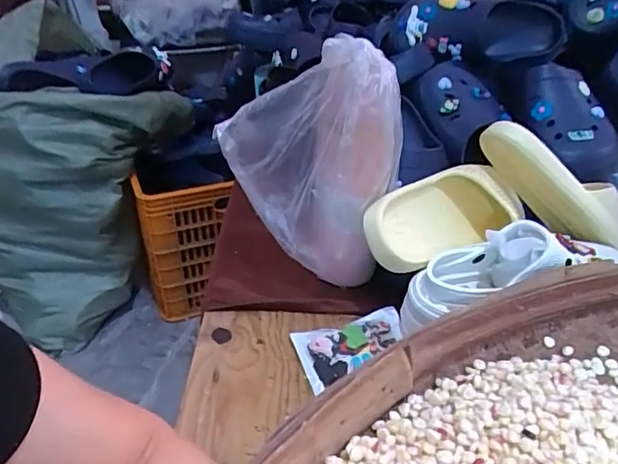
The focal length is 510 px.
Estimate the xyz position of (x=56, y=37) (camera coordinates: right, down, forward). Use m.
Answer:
(-0.640, -0.493, 1.285)

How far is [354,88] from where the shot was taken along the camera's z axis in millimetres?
442

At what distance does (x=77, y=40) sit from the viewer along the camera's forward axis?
1.28 meters

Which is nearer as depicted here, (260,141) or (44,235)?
(260,141)

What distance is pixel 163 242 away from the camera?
122.7 cm

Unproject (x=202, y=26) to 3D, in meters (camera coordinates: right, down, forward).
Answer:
(-0.394, -0.759, 1.871)

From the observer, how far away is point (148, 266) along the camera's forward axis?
129.3cm

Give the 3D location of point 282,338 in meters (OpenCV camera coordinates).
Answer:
(-0.027, 0.110, 0.521)

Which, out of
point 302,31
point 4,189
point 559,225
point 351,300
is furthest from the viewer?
point 4,189

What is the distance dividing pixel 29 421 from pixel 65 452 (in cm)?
2.3

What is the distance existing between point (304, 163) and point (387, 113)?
0.334 ft

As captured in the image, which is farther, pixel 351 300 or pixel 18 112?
pixel 18 112

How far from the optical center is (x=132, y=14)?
5.913 feet

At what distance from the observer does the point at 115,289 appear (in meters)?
1.33

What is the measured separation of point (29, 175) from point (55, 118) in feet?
0.46

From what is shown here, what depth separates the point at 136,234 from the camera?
1.28m

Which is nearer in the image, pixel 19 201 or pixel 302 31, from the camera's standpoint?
pixel 302 31

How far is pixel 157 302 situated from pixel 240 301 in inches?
35.14

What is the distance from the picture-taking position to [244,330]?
1.724 ft

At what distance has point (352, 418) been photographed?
1.208 feet

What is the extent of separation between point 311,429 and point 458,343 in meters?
0.15

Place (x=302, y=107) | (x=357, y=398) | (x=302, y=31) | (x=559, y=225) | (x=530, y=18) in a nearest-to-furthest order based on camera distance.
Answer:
(x=357, y=398) < (x=302, y=107) < (x=559, y=225) < (x=530, y=18) < (x=302, y=31)

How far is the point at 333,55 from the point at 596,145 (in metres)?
0.39
